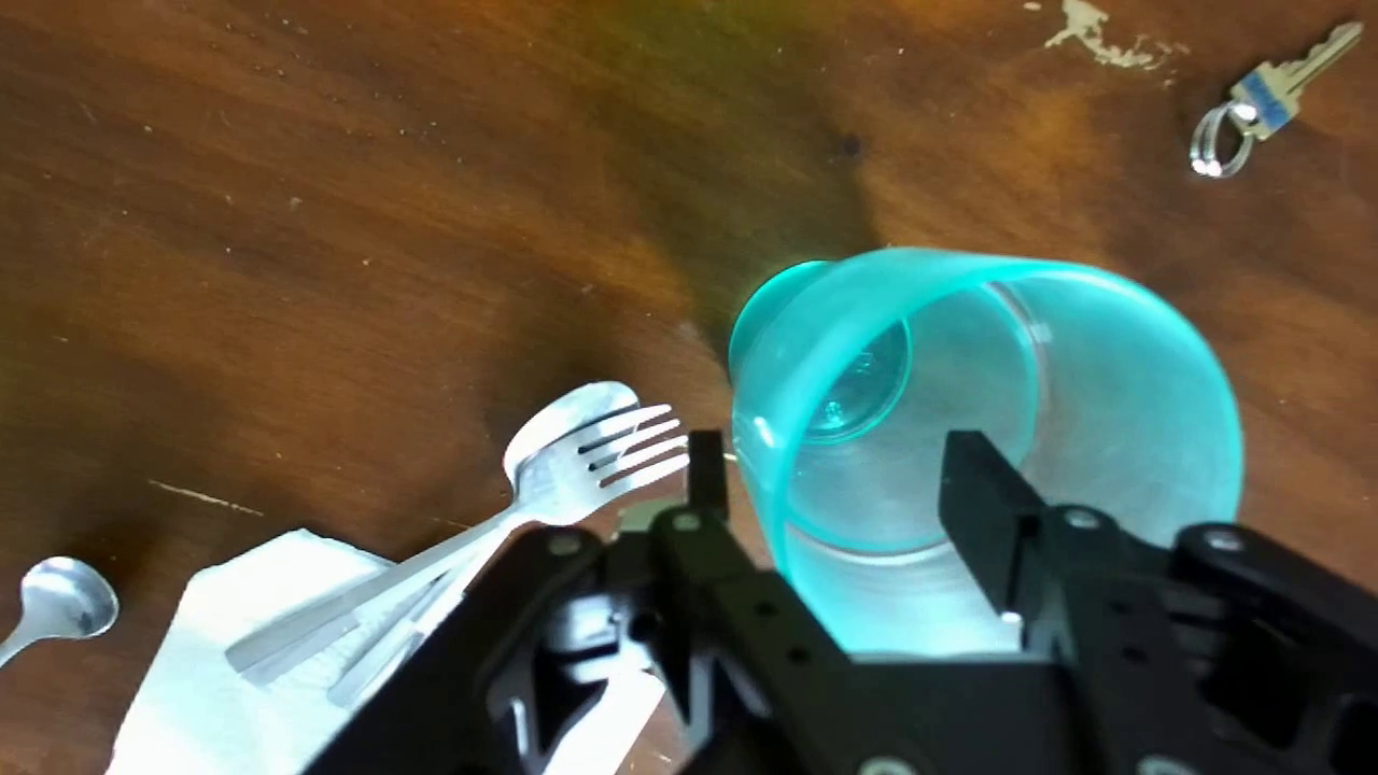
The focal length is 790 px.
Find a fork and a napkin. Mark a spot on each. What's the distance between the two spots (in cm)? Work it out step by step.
Fork: pixel (581, 475), depth ≈ 26.8 cm
Napkin: pixel (208, 724), depth ≈ 28.2 cm
Difference across the image ≈ 16.3 cm
Depth difference = 28.2 − 26.8 = 1.4 cm
Straight-line distance = √(difference across the image² + depth difference²) = √(16.3² + 1.4²) = 16.4 cm
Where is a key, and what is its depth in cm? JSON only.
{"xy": [1265, 95], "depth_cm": 26.2}
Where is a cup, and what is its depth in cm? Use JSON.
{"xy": [901, 346], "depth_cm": 27.2}
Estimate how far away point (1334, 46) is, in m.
0.262
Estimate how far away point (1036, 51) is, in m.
0.256
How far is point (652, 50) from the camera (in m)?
0.244
